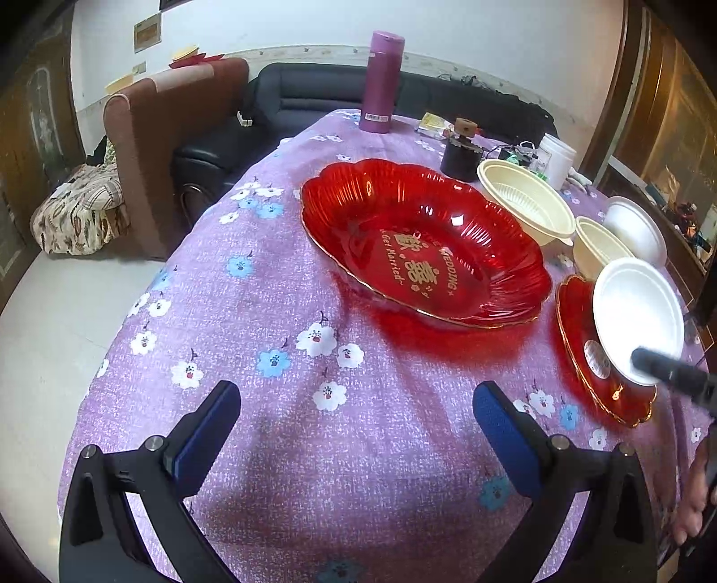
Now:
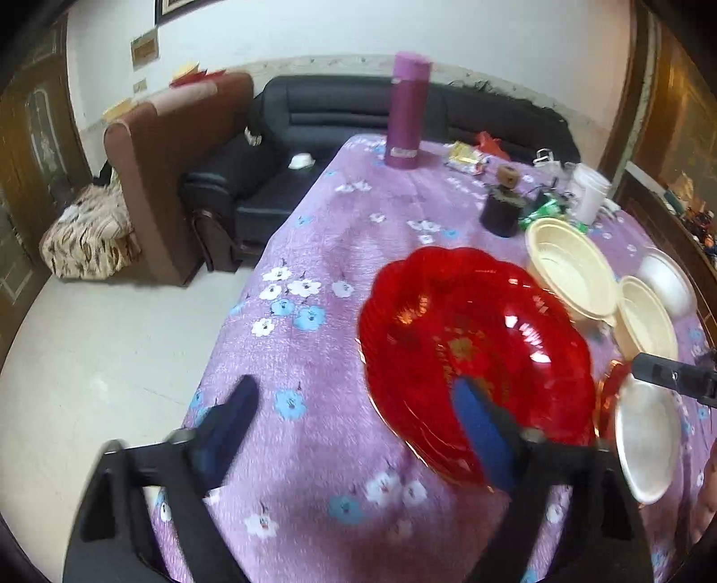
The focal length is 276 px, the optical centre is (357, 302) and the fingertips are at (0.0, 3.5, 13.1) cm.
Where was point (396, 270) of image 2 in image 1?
[344, 166]
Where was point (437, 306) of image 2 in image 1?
[384, 206]
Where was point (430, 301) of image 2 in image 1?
[378, 199]
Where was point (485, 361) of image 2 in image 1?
[431, 255]
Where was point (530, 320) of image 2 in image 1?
[476, 221]
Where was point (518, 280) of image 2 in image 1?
[463, 188]
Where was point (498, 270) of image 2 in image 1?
[444, 181]
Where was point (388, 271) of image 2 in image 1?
[336, 167]
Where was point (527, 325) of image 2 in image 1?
[474, 226]
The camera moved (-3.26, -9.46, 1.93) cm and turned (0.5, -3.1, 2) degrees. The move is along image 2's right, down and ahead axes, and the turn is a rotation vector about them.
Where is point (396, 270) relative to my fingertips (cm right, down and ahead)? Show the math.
In image 1: (344, 166)
Lens distortion: too large to triangulate
Depth ~ 20.6 cm
Right of the camera = (x - centre x) * depth / focal length = (396 - 357) * 20.6 / 276 = 2.9 cm
Down from the camera = (y - centre y) * depth / focal length = (270 - 302) * 20.6 / 276 = -2.4 cm
From the fingertips = (right, down, depth) - fingertips = (2.9, -2.4, 20.6) - (0.0, 3.5, 13.1) = (2.9, -5.9, 7.5) cm
Would the fingertips close on that exact spot? no
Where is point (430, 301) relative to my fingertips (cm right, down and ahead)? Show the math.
In image 1: (378, 199)
Lens distortion: small
Corrected for the turn = (378, 199) rotated by (-0.5, 3.1, -2) degrees = (389, 200)
Parallax in y = 200 - 301 = -101 px
Pixels from centre = 200 - 302 = -102 px
Depth = (focal length * move down - pixels from centre * move ahead) / parallax = (276 * (-9.46) - (-102) * 1.93) / (-101) = (-2610.96 - (-196.86)) / (-101) = -2414.1 / (-101) = 23.9 cm
Right of the camera ~ 6.5 cm
Down from the camera ~ -0.1 cm
From the fingertips = (right, down, depth) - fingertips = (6.5, -0.1, 23.9) - (0.0, 3.5, 13.1) = (6.5, -3.6, 10.8) cm
Would the fingertips close on that exact spot? no
